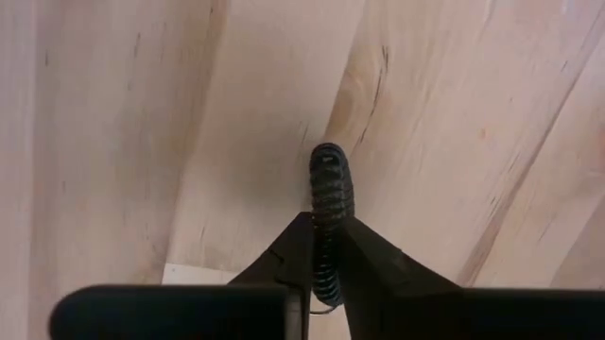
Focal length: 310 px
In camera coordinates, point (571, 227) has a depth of 14 cm.
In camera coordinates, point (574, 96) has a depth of 12 cm.
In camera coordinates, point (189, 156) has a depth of 11 cm.
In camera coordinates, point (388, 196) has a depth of 12 cm.
